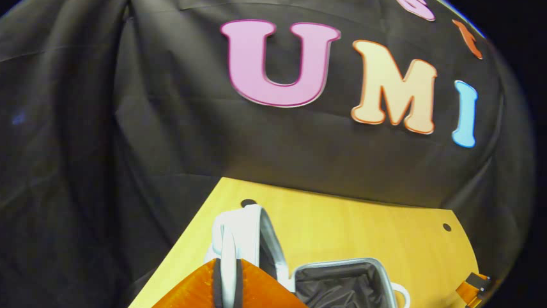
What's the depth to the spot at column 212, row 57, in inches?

21.5 in

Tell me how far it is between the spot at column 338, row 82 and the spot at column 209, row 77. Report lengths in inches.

15.4 in

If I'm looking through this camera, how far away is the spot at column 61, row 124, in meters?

0.345 m

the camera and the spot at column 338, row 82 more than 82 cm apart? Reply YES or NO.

NO

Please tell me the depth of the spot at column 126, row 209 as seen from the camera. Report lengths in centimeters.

65.3 cm

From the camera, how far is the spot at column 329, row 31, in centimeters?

48.2 cm

